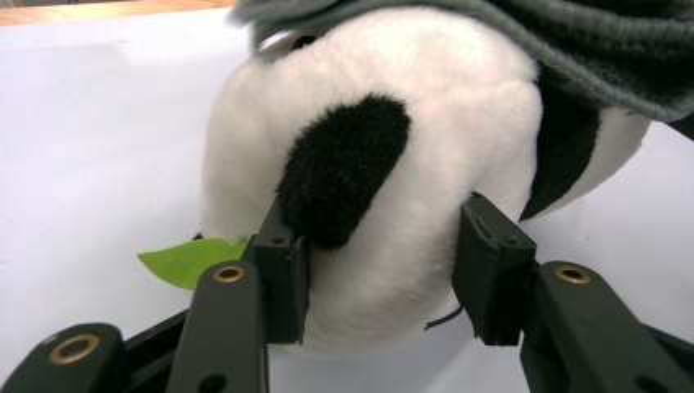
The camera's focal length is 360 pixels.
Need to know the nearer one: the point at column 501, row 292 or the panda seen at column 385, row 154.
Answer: The point at column 501, row 292 is nearer.
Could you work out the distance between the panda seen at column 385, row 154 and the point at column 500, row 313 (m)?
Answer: They're about 0.047m apart.
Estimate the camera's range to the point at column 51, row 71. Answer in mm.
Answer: Looks like 226mm.
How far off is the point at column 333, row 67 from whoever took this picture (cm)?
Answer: Maybe 10.1cm.
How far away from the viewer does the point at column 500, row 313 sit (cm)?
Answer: It's 7.5cm away.
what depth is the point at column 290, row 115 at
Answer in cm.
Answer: 10.5cm.
